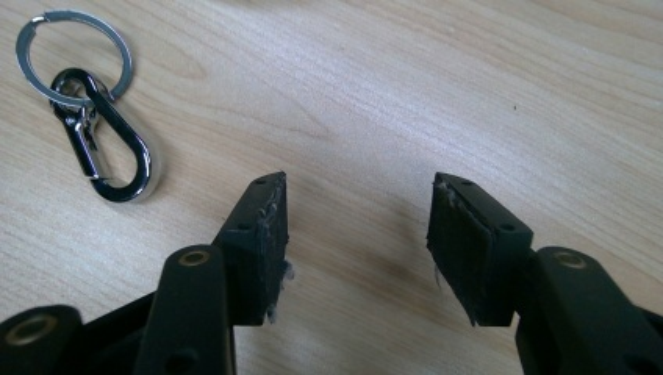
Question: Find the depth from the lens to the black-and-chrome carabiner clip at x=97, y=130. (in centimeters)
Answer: 11.2 cm

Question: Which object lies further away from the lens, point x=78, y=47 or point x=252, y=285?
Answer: Point x=78, y=47

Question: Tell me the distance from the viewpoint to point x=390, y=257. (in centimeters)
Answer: 11.2 cm

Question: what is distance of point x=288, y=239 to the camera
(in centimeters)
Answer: 11.1 cm

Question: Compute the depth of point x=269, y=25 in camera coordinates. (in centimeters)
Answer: 12.1 cm

